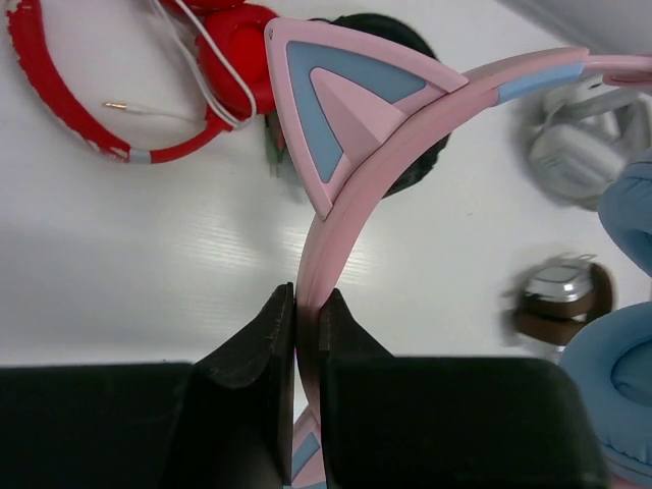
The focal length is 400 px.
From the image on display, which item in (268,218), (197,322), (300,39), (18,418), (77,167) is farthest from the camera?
(268,218)

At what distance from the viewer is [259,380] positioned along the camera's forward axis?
6.3 centimetres

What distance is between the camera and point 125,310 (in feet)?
1.073

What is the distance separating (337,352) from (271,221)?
304 mm

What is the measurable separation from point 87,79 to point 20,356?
0.709ft

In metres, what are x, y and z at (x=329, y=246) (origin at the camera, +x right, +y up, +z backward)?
(0.000, 0.000, -0.118)

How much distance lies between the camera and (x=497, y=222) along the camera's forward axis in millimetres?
512

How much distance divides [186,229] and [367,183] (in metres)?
0.272

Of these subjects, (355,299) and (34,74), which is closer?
(34,74)

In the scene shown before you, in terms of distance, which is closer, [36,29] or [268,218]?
[36,29]

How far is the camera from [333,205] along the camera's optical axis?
11.4 cm

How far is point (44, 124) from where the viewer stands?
0.973 ft

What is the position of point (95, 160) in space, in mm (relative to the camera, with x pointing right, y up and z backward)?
(-185, 67, -312)

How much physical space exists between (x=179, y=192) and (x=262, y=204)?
0.074 meters

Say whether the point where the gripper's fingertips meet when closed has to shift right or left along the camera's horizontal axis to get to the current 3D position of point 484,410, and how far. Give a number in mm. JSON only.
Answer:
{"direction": "right", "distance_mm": 19}

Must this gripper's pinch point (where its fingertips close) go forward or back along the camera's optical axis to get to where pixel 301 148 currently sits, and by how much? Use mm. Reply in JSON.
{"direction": "back", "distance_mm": 41}

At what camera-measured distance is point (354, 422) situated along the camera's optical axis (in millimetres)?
31

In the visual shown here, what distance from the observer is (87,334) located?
0.315 m

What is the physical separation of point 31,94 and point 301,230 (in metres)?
0.238

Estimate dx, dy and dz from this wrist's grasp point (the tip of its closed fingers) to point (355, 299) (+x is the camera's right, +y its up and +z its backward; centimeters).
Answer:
(3.3, -3.9, -27.4)

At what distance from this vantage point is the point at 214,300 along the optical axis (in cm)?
35.8

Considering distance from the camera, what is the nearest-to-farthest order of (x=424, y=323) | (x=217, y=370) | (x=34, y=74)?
(x=217, y=370) → (x=34, y=74) → (x=424, y=323)

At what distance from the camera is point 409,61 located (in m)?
0.098

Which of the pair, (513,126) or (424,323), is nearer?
(424,323)

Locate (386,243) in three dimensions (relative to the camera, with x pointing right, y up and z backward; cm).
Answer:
(6.2, 0.1, -43.8)

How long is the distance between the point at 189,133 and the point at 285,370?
0.999 ft

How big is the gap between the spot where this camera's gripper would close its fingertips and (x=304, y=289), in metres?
0.027
